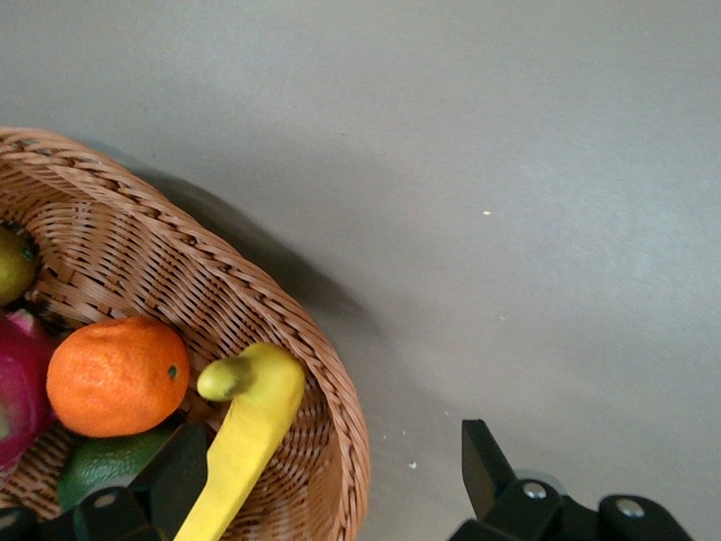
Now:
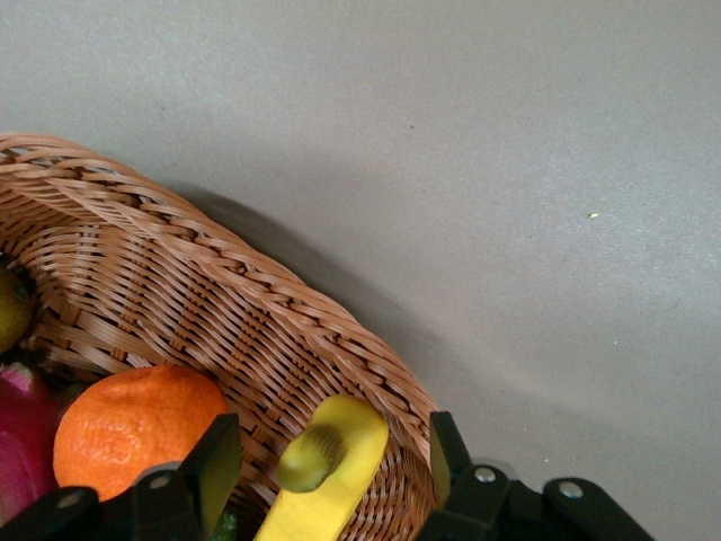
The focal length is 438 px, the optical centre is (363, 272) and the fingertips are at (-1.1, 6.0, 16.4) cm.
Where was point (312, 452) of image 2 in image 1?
[223, 371]
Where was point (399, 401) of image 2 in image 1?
[306, 348]
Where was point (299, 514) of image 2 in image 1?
[235, 437]
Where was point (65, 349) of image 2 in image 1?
[62, 303]
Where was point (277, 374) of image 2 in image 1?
[230, 331]
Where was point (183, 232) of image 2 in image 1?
[149, 211]
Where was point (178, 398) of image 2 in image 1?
[144, 340]
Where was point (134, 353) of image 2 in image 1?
[117, 308]
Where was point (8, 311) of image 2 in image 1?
[16, 268]
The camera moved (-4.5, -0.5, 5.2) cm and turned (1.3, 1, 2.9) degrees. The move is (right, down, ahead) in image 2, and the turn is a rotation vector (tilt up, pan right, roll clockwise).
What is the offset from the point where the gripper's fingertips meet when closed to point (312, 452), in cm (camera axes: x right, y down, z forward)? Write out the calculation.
Match in image 1: (223, 371)
Lens distortion: small
Corrected for the turn = (223, 371) rotated by (-1.3, -1, -2.9) degrees = (219, 389)
Shift in x = 219 − 312 = -93 px
Pixels from centre = 219 − 363 = -144 px
Depth = (focal length × move right − pixels from centre × move ahead) ÷ shift = (438 × (-4.5) − (-144) × 5.2) ÷ (-93) = (-1971 − (-748.8)) ÷ (-93) = -1222.2 ÷ (-93) = 13.1 cm
Right of the camera = (x − centre x) × depth ÷ focal length = (312 − 363) × 13.1 ÷ 438 = -1.5 cm
Down from the camera = (y − centre y) × depth ÷ focal length = (452 − 272) × 13.1 ÷ 438 = 5.4 cm
From the fingertips = (right, down, depth) − fingertips = (-1.5, 5.4, 13.1) − (-1.1, 6.0, 16.4) = (-0.4, -0.6, -3.3) cm
Between the fingers? maybe
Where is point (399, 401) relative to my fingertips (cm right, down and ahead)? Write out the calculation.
Match in image 1: (306, 348)
Lens distortion: small
Corrected for the turn = (306, 348) rotated by (-1.3, -1, -2.9) degrees = (302, 361)
Shift in x = 302 − 399 = -97 px
Pixels from centre = 302 − 363 = -61 px
Depth = (focal length × move right − pixels from centre × move ahead) ÷ shift = (438 × (-4.5) − (-61) × 5.2) ÷ (-97) = (-1971 − (-317.2)) ÷ (-97) = -1653.8 ÷ (-97) = 17.0 cm
Right of the camera = (x − centre x) × depth ÷ focal length = (399 − 363) × 17.0 ÷ 438 = 1.4 cm
Down from the camera = (y − centre y) × depth ÷ focal length = (401 − 272) × 17.0 ÷ 438 = 5.0 cm
From the fingertips = (right, down, depth) − fingertips = (1.4, 5.0, 17.0) − (-1.1, 6.0, 16.4) = (2.5, -1.0, 0.6) cm
Between the fingers? maybe
